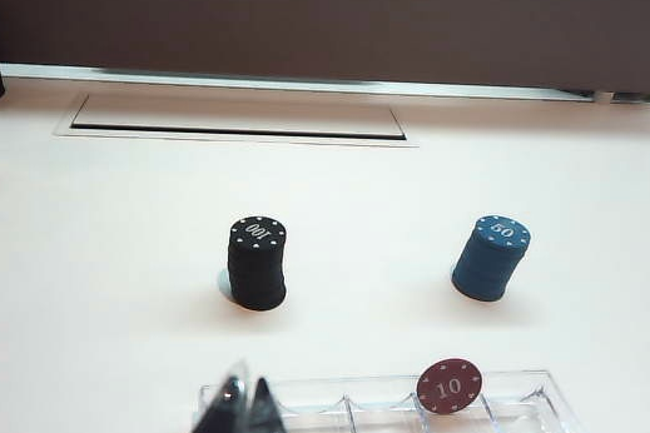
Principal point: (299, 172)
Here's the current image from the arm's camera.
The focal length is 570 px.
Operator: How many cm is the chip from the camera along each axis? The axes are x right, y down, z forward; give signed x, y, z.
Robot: (8.3, 11.9, 31.9)
